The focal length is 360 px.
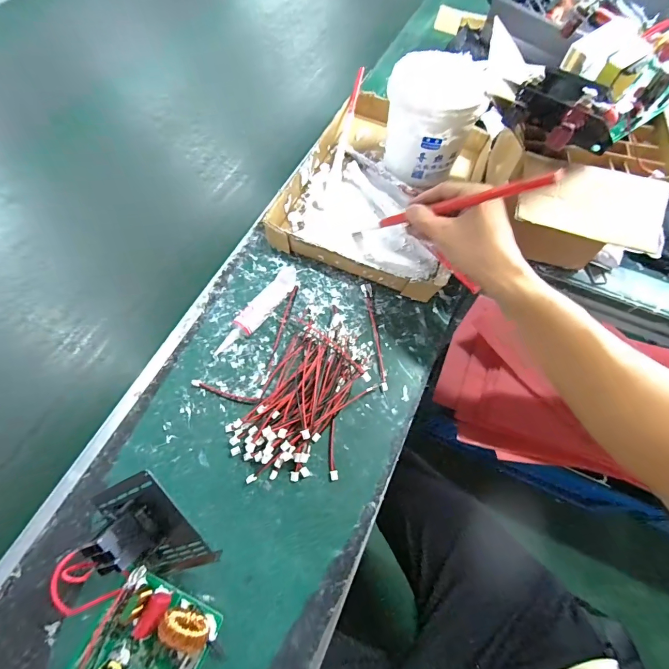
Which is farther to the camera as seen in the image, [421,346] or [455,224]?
[421,346]

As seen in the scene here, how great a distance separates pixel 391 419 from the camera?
37.8cm

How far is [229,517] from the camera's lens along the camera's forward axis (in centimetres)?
33.7

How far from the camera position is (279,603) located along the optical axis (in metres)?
0.31

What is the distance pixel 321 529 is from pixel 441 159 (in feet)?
1.55

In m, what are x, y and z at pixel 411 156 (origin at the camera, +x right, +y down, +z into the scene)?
(0.105, -0.244, 0.489)

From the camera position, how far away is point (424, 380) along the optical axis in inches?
15.70

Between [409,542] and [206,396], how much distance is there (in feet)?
1.19

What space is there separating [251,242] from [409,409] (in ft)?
0.97

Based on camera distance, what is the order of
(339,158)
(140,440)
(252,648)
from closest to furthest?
(252,648) < (140,440) < (339,158)

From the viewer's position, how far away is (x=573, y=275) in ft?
1.52

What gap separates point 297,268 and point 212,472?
0.841 ft

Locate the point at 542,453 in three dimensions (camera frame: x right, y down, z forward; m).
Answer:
(0.458, 0.262, 0.788)

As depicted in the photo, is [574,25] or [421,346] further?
[574,25]

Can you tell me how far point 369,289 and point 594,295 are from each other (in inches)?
11.45

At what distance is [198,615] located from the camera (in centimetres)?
29.5

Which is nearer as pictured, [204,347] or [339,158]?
[204,347]

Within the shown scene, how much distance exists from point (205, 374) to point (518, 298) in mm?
323

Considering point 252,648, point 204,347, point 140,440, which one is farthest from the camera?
point 204,347

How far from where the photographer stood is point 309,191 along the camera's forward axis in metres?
0.51

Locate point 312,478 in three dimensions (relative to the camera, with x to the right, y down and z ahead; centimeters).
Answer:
(-2.2, 14.1, 35.0)

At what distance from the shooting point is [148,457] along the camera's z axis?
1.172ft

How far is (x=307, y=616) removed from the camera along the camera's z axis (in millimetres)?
307
